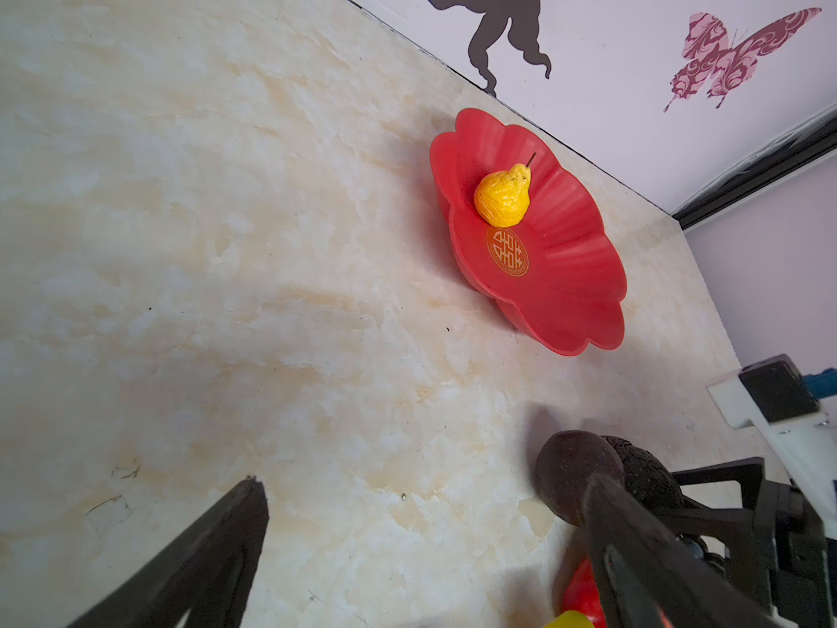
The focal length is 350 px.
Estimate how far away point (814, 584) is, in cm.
19.0
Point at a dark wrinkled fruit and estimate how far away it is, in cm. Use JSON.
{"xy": [578, 454], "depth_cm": 24.8}
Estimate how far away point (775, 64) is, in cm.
54.1
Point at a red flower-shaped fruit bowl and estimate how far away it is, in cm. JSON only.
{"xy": [546, 265], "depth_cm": 40.0}
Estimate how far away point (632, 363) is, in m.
0.424
